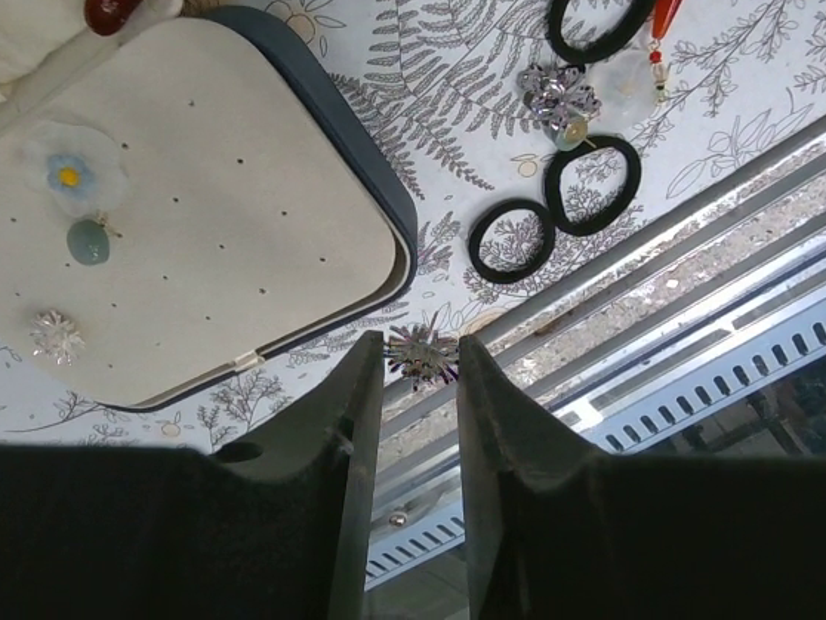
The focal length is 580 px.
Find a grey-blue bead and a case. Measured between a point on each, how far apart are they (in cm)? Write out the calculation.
Grey-blue bead: pixel (88, 238), depth ≈ 19.1 cm
Case: pixel (265, 221), depth ≈ 19.4 cm
Difference across the image ≈ 5.9 cm
Depth difference = 19.4 - 19.1 = 0.3 cm
Distance = √(difference across the image² + depth difference²) = √(5.9² + 0.3²) = 5.9 cm
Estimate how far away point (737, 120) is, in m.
0.23
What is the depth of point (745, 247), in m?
0.26
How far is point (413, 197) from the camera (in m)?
0.23
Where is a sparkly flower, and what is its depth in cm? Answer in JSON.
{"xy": [71, 162], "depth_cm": 17.6}
